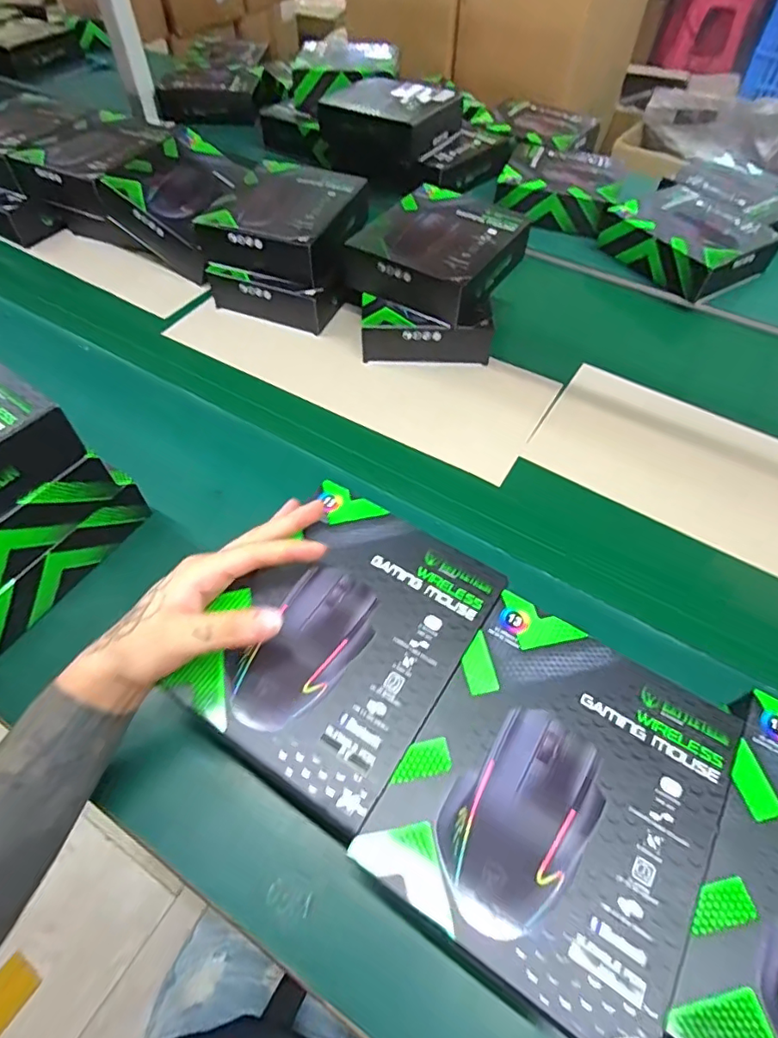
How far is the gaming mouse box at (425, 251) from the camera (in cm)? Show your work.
Opposite edges: (364, 226), (505, 277)
Physical span ≈ 18.5 cm
Span in the image = √((505 - 364)² + (277 - 226)²) = 150 px
Focal length ≈ 540 px
Depth = focal length · physical span / span in the image = 540 · 18.5 / 150 = 66.6 cm
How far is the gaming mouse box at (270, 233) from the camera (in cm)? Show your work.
Opposite edges: (194, 219), (366, 219)
Physical span ≈ 22.4 cm
Span in the image = 366 - 194 = 172 px
Depth = focal length · physical span / span in the image = 540 · 22.4 / 172 = 70.3 cm
